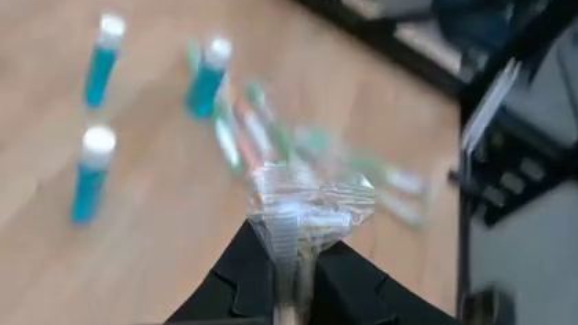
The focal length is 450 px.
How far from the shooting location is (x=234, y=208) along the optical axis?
0.441 m

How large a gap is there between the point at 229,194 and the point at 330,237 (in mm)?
359

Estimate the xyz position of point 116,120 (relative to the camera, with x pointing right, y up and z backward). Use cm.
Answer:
(-17.4, 4.2, -43.4)

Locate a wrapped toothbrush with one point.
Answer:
(300, 212)

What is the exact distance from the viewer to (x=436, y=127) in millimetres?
722

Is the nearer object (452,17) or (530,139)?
(452,17)

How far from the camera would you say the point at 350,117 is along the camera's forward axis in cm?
62.7

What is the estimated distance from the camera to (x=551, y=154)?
812 mm

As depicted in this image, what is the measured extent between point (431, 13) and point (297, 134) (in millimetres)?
333

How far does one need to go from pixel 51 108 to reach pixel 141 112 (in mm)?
87

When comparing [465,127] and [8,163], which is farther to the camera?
[465,127]

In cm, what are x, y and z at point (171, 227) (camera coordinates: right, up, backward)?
(-10.7, -5.9, -39.5)

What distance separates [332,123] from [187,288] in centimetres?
31.3

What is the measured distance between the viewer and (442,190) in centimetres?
62.8

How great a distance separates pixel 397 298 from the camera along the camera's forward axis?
7.0 centimetres

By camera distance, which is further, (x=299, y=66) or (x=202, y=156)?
(x=299, y=66)

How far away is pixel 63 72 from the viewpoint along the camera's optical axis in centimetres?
43.7

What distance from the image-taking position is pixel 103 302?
1.078 ft
